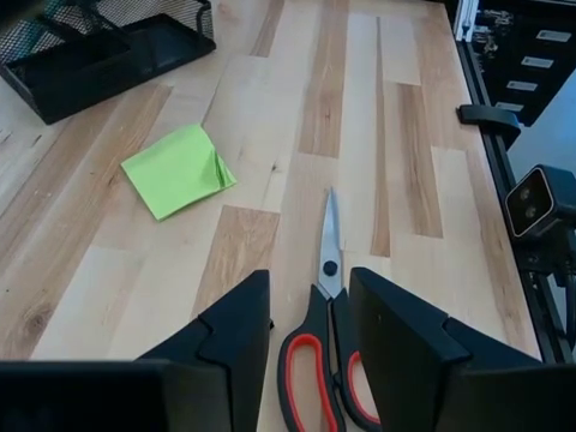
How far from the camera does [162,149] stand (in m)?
0.345

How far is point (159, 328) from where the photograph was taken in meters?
0.251

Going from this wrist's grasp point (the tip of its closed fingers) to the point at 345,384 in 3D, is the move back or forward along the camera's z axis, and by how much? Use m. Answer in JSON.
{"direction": "forward", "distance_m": 0.123}

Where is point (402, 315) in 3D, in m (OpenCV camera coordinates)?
(0.022, 0.019, 0.076)

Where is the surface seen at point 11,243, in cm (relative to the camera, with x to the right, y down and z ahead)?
(-20.4, 2.0, 27.9)

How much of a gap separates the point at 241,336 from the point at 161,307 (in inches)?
8.34

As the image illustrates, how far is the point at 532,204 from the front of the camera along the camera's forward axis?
0.298 m

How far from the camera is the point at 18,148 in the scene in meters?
0.338

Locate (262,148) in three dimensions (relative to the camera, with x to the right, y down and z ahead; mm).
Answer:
(-24, -63, 365)

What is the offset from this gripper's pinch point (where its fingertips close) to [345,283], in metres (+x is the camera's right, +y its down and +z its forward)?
(0.034, 0.029, 0.172)

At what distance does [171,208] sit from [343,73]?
268 millimetres

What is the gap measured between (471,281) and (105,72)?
15.07 inches

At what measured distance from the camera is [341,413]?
22.5 centimetres

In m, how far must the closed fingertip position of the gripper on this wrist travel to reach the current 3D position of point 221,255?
0.189

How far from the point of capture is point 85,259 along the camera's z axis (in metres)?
0.276

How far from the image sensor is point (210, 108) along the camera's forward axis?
39.5cm

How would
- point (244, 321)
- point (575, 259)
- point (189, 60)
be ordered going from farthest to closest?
point (189, 60)
point (575, 259)
point (244, 321)

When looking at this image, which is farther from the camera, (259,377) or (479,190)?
(479,190)

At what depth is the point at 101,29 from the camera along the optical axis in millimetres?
437

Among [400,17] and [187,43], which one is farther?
[400,17]

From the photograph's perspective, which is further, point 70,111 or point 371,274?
point 70,111

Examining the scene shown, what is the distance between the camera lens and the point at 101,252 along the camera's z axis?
0.922 ft

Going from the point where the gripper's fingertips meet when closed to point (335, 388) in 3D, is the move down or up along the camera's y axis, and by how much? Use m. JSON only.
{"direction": "down", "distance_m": 0.085}

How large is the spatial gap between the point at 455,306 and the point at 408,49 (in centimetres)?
36.1

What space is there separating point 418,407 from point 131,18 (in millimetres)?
528

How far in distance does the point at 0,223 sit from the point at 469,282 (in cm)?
35.8

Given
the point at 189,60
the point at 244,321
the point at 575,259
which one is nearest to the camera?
the point at 244,321
